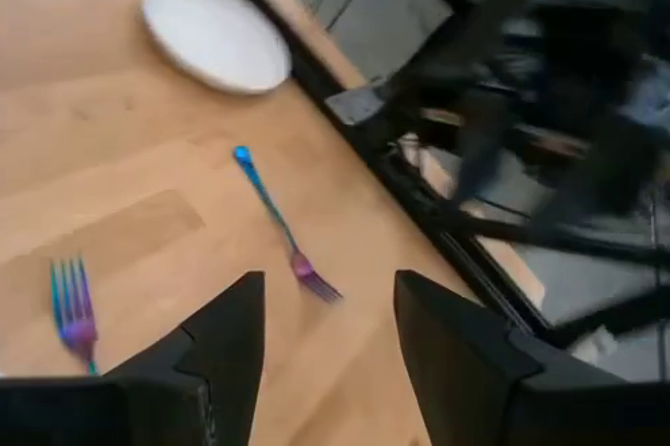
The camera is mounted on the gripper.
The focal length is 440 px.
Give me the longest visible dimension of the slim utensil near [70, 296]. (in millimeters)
About 74 mm
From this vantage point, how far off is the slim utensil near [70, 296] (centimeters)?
About 31.3 cm
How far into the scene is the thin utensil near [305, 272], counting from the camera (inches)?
About 17.7 in
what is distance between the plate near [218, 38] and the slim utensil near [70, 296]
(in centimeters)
About 40.1 cm
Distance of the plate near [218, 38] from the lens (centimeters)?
About 57.7 cm
